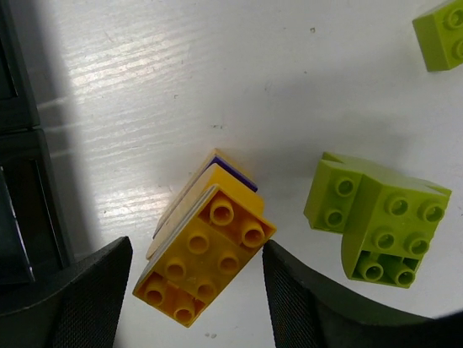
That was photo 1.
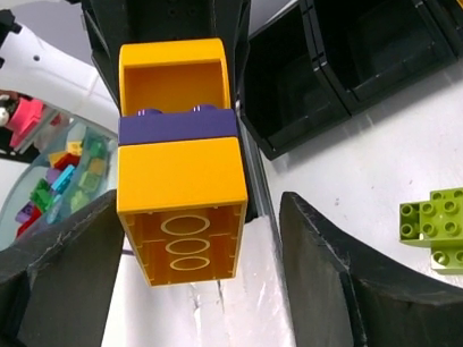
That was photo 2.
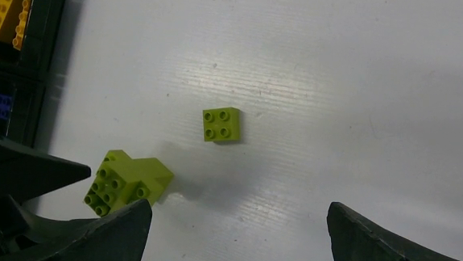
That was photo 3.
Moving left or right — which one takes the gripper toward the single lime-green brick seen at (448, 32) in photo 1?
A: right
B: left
A
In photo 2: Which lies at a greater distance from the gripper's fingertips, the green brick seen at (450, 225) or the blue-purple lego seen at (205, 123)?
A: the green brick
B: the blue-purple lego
A
